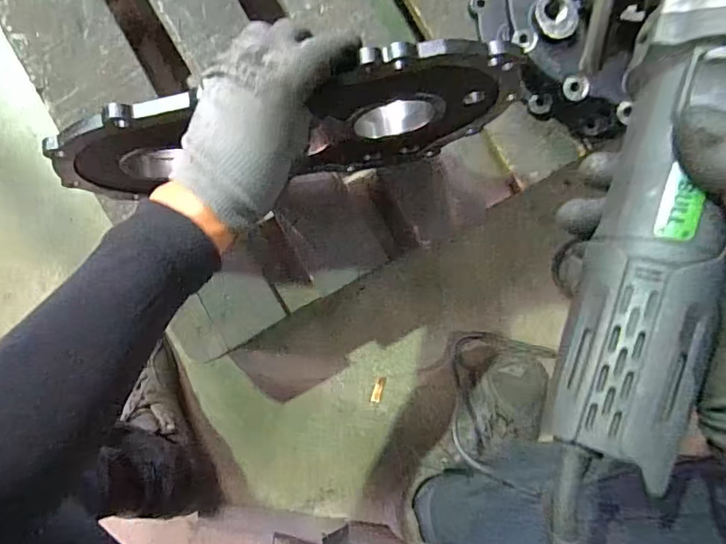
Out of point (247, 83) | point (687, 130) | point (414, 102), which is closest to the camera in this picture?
point (687, 130)

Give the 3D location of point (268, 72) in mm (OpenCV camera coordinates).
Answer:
(-59, -121, 314)

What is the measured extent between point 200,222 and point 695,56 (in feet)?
0.850

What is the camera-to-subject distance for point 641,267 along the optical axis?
0.250 m

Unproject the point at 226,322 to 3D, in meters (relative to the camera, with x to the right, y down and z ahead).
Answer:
(-0.158, 0.058, 0.586)

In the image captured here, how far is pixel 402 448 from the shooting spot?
0.733 meters

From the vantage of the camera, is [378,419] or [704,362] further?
[378,419]

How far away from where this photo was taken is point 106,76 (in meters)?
0.581

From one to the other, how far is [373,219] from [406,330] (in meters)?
0.191

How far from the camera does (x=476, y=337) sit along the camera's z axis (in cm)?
71.6

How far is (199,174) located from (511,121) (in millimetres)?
399

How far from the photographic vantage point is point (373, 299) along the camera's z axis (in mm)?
729

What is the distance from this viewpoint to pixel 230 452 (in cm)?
71.6

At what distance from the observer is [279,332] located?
27.99 inches

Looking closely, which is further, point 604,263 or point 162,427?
point 162,427

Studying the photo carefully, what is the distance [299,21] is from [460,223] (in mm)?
296

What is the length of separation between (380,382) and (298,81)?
49.7 centimetres

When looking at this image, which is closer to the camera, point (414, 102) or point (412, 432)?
point (414, 102)

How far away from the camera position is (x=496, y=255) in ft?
2.280

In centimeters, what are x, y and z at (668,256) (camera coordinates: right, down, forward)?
(13.2, -0.7, 24.6)

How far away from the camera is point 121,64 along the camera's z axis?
584 millimetres

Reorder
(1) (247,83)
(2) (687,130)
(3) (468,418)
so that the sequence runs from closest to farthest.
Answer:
(2) (687,130), (1) (247,83), (3) (468,418)

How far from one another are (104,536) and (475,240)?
1.749ft
